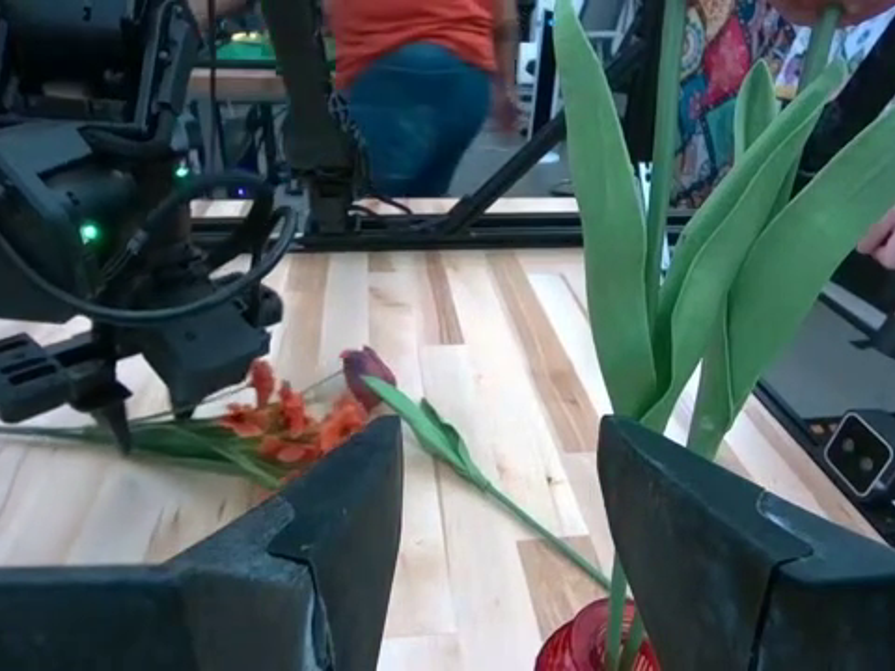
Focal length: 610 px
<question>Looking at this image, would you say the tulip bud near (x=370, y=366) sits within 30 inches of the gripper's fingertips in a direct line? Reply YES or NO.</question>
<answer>YES</answer>
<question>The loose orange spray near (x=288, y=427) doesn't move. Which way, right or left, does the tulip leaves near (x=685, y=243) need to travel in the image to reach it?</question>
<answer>left</answer>
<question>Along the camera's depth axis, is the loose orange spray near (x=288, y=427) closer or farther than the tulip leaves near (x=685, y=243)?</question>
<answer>farther</answer>
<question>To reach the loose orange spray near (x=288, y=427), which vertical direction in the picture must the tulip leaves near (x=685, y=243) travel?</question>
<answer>down</answer>
